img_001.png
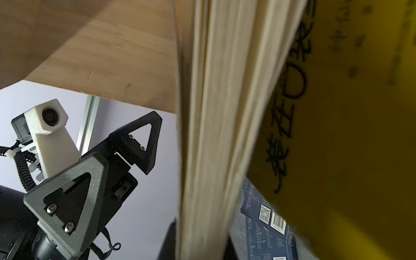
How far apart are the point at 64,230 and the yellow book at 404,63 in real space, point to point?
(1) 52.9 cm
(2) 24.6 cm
(2) 24.6 cm
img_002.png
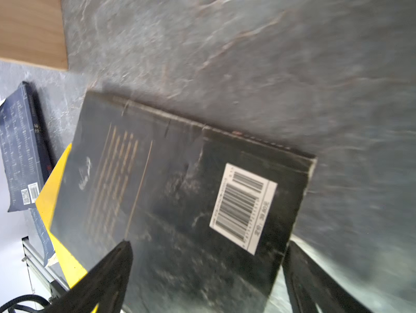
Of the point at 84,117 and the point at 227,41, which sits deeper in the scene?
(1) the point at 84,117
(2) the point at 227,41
(1) the point at 84,117
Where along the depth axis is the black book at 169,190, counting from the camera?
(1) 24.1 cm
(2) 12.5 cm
(2) 12.5 cm
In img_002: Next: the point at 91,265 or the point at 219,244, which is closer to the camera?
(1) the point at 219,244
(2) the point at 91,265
(1) the point at 219,244
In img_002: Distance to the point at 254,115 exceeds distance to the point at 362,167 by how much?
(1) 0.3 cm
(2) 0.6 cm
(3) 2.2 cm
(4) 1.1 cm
(3) 2.2 cm
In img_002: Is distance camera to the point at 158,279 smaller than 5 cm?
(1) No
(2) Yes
(1) No
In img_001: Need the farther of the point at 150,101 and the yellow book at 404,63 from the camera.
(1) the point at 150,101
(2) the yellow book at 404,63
(1) the point at 150,101
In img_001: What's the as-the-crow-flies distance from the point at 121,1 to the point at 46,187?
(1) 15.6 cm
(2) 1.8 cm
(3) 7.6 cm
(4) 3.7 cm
(1) 15.6 cm
